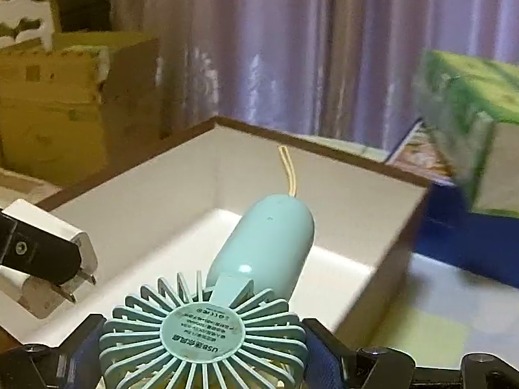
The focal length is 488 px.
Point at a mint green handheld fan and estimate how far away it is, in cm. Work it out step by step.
Pixel: (204, 346)
Opposite edges: (109, 320), (304, 331)
Size in pixels = sqrt((304 - 109)^2 + (331 - 320)^2) = 195 px
Physical size ≈ 5.3 cm
Depth = focal length * physical size / size in pixels = 488 * 5.3 / 195 = 13.3 cm
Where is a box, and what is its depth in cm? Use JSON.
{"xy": [347, 216], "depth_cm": 47.9}
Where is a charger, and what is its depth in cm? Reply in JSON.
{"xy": [39, 297], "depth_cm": 19.9}
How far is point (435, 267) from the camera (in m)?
0.48
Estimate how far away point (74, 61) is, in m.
1.11
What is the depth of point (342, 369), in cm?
9.6
